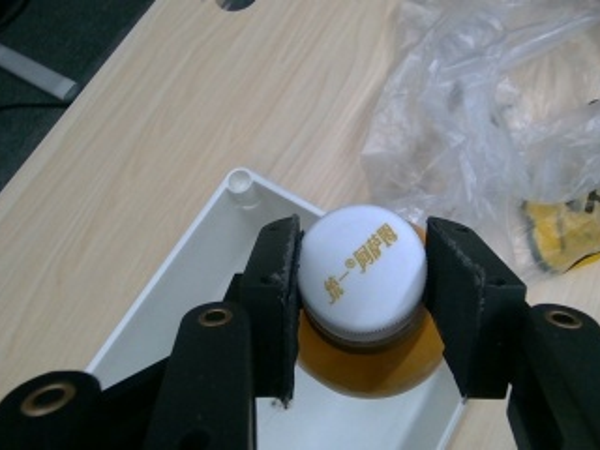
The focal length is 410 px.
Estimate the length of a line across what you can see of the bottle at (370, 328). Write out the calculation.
True size ≈ 4.9 cm
Edge pixels: (370, 205), (370, 396)
Size in pixels = 396 − 205 = 191 px
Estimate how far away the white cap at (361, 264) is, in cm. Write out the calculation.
True size ≈ 3.3 cm
Edge pixels: (361, 205), (361, 344)
Size in pixels = 344 − 205 = 139 px
Depth = focal length × true size / size in pixels = 410 × 3.3 / 139 = 9.7 cm
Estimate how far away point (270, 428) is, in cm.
30.1
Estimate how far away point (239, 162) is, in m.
0.38
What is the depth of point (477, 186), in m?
0.28
